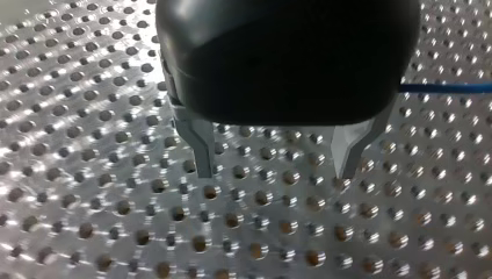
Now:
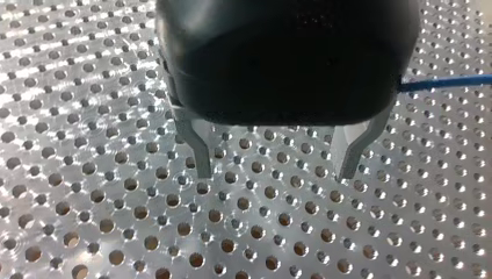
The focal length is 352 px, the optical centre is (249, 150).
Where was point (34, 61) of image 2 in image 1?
[55, 86]
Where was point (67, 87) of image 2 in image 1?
[103, 106]
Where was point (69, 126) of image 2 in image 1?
[119, 146]
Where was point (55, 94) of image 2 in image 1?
[92, 116]
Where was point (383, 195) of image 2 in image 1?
[479, 139]
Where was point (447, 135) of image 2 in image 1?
out of view
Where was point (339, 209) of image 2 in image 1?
[442, 164]
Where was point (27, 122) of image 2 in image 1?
[70, 153]
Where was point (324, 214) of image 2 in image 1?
[429, 173]
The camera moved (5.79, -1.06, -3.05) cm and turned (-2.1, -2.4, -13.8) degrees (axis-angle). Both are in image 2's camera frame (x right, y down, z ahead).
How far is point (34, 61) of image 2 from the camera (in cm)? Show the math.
Same point in image 1: (55, 86)
Lens distortion: small
Without the rotation = (55, 86) rotated by (2.1, 2.4, 13.8) degrees = (94, 32)
Disparity in x = 94 - 34 = 60 px
Pixels from centre = 94 - 249 = -155 px
Depth = (focal length * move right - pixels from centre * move ahead) / disparity = (352 * 5.79 - (-155) * (-3.05)) / 60 = (2038.08 - 472.75) / 60 = 1565.33 / 60 = 26.1 cm
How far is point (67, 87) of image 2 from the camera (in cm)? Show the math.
Same point in image 1: (103, 106)
Lens distortion: small
Without the rotation = (103, 106) rotated by (2.1, 2.4, 13.8) degrees = (135, 62)
Disparity in x = 135 - 67 = 68 px
Pixels from centre = 135 - 249 = -114 px
Depth = (focal length * move right - pixels from centre * move ahead) / disparity = (352 * 5.79 - (-114) * (-3.05)) / 68 = (2038.08 - 347.7) / 68 = 1690.38 / 68 = 24.9 cm
